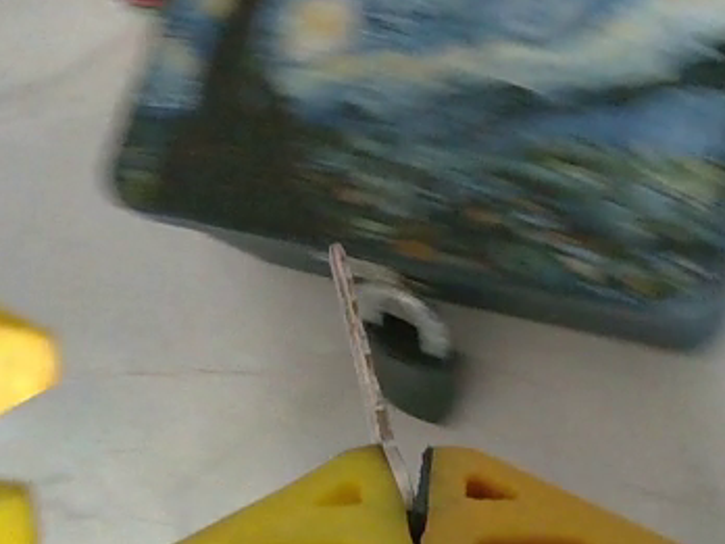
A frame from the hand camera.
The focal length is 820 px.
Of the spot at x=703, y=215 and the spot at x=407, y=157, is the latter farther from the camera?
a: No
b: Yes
b
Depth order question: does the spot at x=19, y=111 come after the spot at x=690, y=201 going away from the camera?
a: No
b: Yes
b
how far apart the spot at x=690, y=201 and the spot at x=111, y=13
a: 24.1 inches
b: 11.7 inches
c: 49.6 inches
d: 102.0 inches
b
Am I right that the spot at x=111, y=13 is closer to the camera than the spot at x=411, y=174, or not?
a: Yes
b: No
b
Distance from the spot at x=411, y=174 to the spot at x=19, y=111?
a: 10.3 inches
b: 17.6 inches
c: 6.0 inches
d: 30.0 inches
a
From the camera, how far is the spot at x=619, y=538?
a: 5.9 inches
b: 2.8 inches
b
